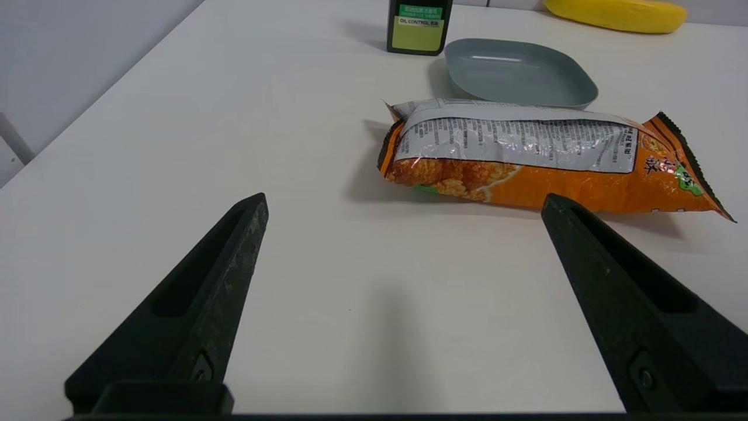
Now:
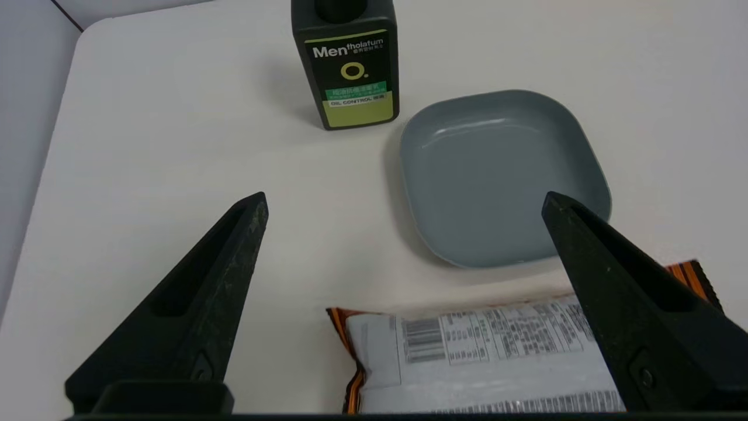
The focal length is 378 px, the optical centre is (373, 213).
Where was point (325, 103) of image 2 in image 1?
[396, 18]
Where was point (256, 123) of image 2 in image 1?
[335, 42]
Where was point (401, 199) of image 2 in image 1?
[438, 87]
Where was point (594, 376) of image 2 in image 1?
[584, 116]
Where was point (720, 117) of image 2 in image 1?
[678, 92]
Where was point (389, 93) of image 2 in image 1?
[442, 22]
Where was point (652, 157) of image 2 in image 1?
[628, 100]
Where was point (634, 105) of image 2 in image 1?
[615, 78]
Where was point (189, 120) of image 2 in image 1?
[285, 34]
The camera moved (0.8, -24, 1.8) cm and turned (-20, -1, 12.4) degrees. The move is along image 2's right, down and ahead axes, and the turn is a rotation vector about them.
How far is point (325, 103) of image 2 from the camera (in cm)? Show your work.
Match in image 1: (396, 18)
Lens distortion: small
With the camera's turn undone = (396, 18) rotated by (20, 1, -12.4) degrees = (338, -197)
Parallax in y = -197 - 103 = -300 px
Pixels from centre = -197 - 213 = -410 px
Depth = (focal length * move down - pixels from centre * move ahead) / parallax = (378 * (-24) - (-410) * 1.8) / (-300) = (-9072 - (-738)) / (-300) = -8334 / (-300) = 27.8 cm
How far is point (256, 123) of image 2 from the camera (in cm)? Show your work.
Match in image 1: (335, 42)
Lens distortion: small
With the camera's turn undone = (335, 42) rotated by (20, 1, -12.4) degrees = (270, -138)
Parallax in y = -138 - 123 = -261 px
Pixels from centre = -138 - 213 = -351 px
Depth = (focal length * move down - pixels from centre * move ahead) / parallax = (378 * (-24) - (-351) * 1.8) / (-261) = (-9072 - (-631.8)) / (-261) = -8440.2 / (-261) = 32.3 cm
